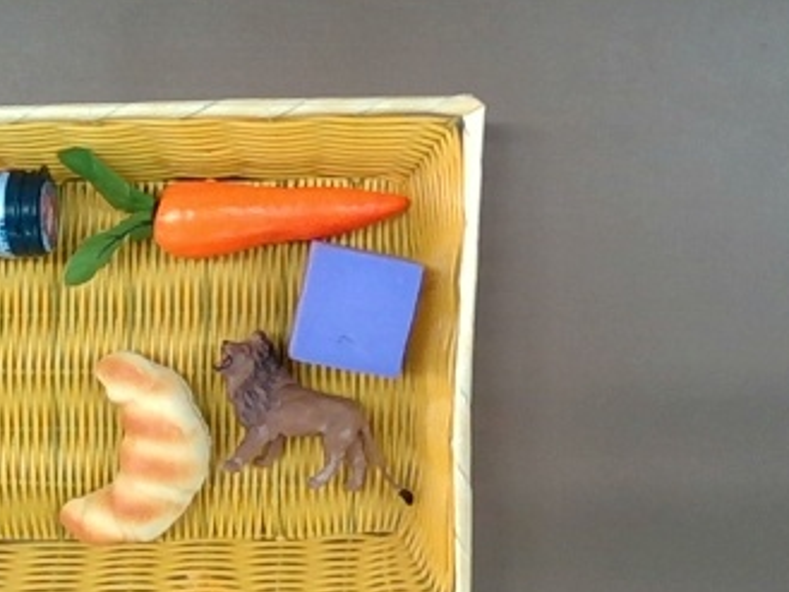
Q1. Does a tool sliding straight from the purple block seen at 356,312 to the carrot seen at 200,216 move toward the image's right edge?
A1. no

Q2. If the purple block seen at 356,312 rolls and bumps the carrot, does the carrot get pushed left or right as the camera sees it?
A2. left

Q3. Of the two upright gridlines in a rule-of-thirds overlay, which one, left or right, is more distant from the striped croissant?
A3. right

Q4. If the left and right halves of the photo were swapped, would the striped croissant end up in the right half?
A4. yes

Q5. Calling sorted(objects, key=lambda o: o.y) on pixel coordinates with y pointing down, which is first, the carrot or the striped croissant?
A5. the carrot

